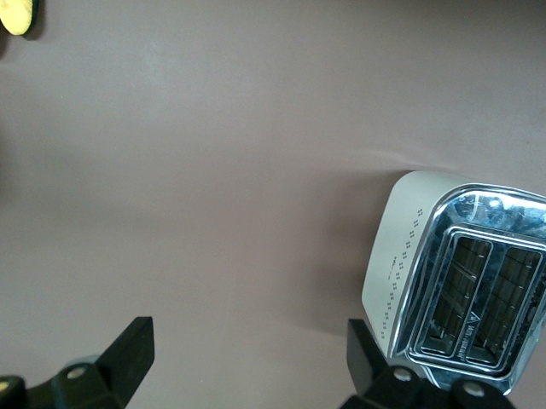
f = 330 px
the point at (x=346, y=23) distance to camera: 47.1 centimeters
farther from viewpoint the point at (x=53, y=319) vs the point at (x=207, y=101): The point at (x=53, y=319)
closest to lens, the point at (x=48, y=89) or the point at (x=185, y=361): The point at (x=48, y=89)
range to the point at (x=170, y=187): 53.0 centimeters
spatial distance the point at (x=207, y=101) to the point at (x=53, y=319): 47.6 centimeters
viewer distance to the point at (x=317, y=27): 47.4 centimeters
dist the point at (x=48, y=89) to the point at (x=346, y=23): 46.7 centimeters
